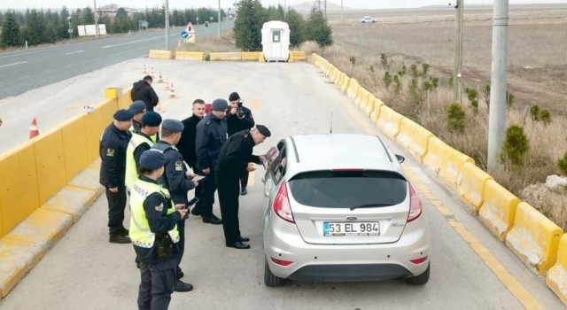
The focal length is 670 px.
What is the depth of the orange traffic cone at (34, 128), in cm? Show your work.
Endpoints: (34, 117), (33, 138)
True size ≈ 36.3 cm
Size in pixels = √((34 - 33)² + (138 - 117)²) = 21 px
Distance from the camera = focal length · true size / size in pixels = 670 · 36.3 / 21 = 1158.1 cm
